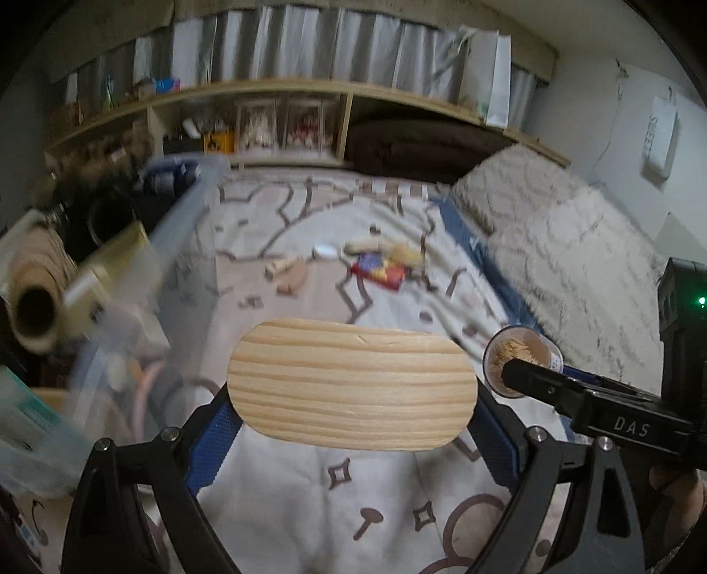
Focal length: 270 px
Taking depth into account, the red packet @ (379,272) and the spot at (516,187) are 0.533 m apart.
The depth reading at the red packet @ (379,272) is 0.454 m.
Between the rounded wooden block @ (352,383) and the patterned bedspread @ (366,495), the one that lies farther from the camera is the patterned bedspread.
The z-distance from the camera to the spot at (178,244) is 0.157 m.
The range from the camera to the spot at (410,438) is 0.083 m.
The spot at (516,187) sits 0.619 m from the camera.
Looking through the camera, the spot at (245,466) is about 0.214 m away.
